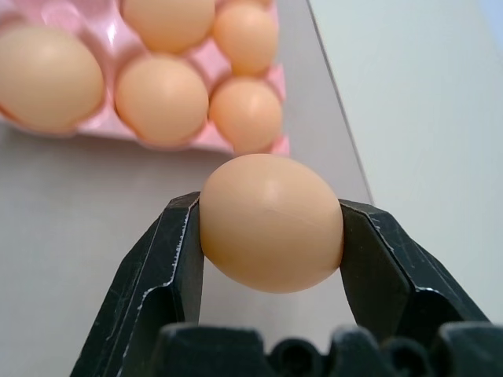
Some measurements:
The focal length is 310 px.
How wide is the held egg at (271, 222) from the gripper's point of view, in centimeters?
About 4.0 centimeters
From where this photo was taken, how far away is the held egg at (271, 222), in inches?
About 3.2 inches
